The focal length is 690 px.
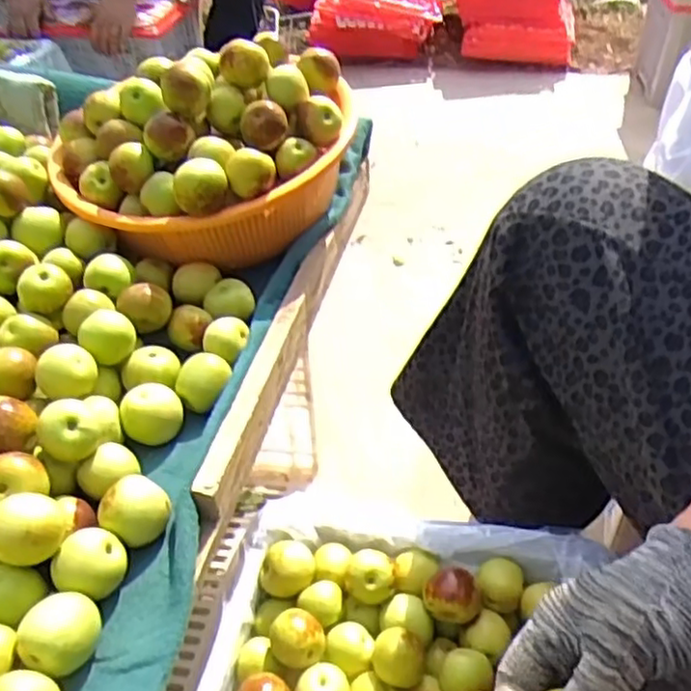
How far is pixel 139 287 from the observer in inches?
19.85

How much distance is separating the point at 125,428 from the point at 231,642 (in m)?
0.17

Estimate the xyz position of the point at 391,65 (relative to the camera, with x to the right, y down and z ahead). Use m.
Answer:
(0.148, -0.908, 2.250)

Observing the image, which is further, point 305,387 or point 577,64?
point 577,64

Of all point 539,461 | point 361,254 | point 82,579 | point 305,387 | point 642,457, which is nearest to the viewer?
point 82,579

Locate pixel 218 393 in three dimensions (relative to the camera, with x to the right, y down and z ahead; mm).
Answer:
(-86, 32, 469)

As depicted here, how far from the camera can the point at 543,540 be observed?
0.53 m

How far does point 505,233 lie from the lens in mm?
464

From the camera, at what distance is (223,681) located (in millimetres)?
473

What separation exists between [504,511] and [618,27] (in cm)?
223.8

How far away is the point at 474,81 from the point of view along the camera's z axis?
210.3cm

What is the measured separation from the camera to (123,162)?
53.4 cm

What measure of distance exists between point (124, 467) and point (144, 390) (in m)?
0.06

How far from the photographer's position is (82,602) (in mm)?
351

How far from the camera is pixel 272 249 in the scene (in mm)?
601

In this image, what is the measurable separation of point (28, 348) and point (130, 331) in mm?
66

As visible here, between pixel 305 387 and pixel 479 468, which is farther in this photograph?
pixel 305 387

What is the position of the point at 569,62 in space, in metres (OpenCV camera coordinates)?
(0.691, -0.873, 2.141)

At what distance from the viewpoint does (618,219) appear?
1.413 feet

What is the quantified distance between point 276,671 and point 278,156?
1.274 feet

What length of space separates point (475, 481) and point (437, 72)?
5.924 feet

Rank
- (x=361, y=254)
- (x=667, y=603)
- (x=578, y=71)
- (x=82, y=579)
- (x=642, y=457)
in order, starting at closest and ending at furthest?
(x=667, y=603) < (x=82, y=579) < (x=642, y=457) < (x=361, y=254) < (x=578, y=71)

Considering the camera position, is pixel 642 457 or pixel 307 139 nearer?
pixel 642 457
